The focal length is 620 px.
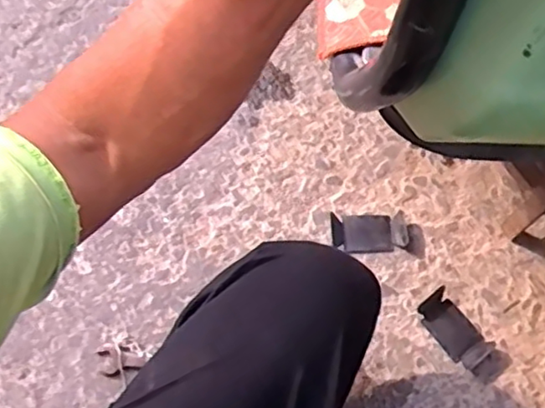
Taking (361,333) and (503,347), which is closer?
(361,333)

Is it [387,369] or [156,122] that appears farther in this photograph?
[387,369]

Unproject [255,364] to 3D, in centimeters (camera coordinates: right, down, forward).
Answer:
(-1.5, 14.9, 57.9)

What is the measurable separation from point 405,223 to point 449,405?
27.4cm

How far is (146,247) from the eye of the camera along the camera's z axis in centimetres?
92.7

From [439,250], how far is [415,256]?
0.041m

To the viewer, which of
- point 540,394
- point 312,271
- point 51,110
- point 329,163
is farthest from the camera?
point 329,163

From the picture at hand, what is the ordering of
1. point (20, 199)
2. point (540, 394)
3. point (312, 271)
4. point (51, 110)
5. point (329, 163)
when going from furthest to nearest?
1. point (329, 163)
2. point (540, 394)
3. point (312, 271)
4. point (51, 110)
5. point (20, 199)

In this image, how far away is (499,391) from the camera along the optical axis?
86.4 cm

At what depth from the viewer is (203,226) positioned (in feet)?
3.137

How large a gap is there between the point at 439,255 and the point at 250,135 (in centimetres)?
35.4

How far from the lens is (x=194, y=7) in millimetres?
336

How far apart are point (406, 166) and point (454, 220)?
0.383 ft

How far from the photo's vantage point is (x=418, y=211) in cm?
97.4

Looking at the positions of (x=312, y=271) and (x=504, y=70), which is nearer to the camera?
(x=504, y=70)

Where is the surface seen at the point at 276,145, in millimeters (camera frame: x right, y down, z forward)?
(7, -94, 1012)

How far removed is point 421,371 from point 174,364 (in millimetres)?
431

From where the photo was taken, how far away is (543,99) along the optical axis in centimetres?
38.4

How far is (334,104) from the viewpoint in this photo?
1050 mm

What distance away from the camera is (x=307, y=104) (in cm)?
104.8

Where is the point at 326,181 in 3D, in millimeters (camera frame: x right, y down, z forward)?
(86, -37, 995)

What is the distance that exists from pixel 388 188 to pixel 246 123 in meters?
0.256

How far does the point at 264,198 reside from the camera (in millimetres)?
978
